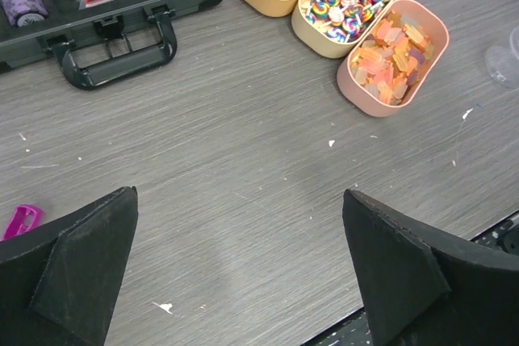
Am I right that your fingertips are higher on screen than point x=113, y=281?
yes
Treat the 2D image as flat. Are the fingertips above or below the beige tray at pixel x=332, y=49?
below
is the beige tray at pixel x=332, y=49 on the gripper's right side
yes
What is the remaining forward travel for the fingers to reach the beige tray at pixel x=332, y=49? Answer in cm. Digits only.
33.1
